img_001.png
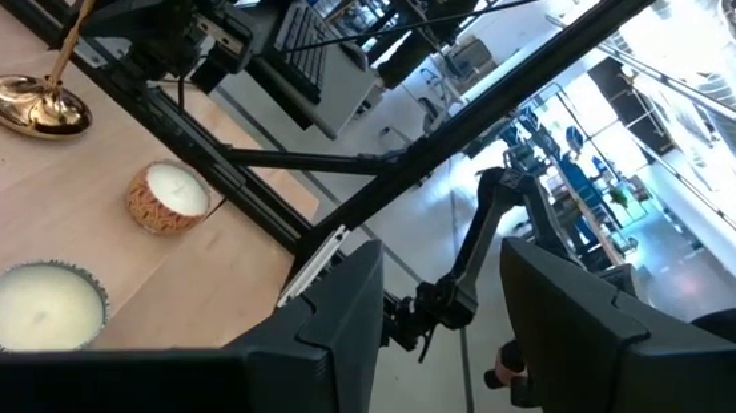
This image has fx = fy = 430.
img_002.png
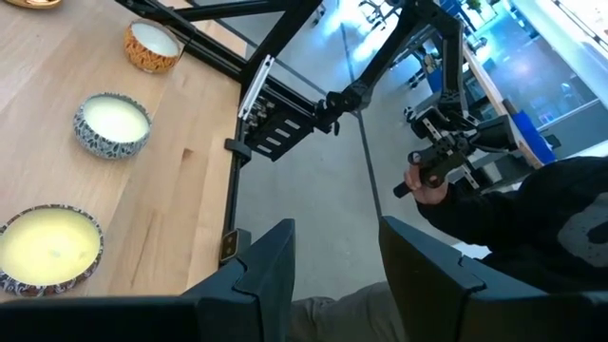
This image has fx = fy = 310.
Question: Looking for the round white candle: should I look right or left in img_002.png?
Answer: left

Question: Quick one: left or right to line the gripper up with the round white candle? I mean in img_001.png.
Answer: left

